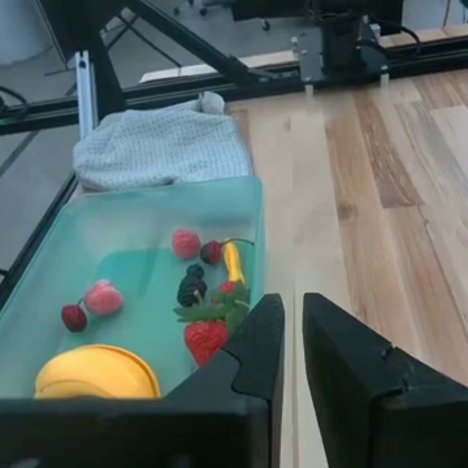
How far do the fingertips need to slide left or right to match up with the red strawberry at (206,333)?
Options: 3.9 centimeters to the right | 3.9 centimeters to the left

3.9 centimeters to the left

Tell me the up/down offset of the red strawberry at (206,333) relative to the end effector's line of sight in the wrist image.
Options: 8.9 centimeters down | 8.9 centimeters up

8.9 centimeters down

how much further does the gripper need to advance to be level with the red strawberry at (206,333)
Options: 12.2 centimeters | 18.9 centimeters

12.2 centimeters

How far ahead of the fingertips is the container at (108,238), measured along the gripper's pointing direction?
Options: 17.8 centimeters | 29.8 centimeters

29.8 centimeters

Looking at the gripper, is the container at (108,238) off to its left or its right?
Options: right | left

left

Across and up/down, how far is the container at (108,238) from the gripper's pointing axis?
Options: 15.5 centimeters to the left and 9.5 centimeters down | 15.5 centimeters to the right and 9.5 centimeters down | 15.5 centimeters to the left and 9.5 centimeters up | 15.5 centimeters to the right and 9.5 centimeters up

15.5 centimeters to the left and 9.5 centimeters down

